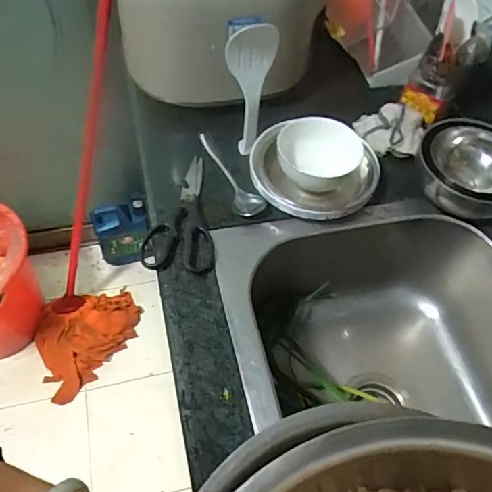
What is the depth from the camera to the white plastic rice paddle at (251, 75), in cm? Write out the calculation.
Edge pixels: (271, 23), (239, 153)
True span across the line of sight ≈ 18.0 cm
Span in the image = √((271 − 239)² + (153 − 23)²) = 134 px
Focal length ≈ 480 px
Distance = focal length × true span ÷ span in the image = 480 × 18.0 ÷ 134 = 64.5 cm
